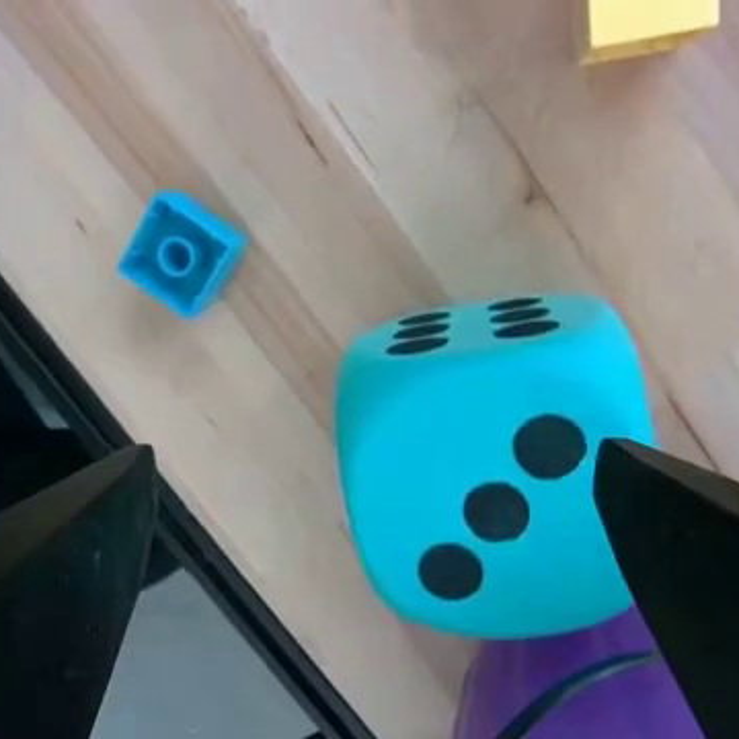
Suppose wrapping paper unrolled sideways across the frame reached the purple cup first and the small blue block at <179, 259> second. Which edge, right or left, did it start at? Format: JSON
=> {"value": "right"}
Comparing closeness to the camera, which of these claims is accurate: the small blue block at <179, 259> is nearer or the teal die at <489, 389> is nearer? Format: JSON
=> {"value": "the teal die is nearer"}
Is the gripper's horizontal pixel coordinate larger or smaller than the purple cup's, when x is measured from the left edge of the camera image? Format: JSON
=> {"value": "smaller"}
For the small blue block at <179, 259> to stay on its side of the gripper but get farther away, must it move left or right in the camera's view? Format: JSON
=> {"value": "left"}
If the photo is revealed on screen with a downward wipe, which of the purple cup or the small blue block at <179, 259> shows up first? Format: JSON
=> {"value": "the small blue block"}
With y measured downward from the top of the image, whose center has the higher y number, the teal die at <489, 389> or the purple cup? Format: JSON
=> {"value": "the purple cup"}
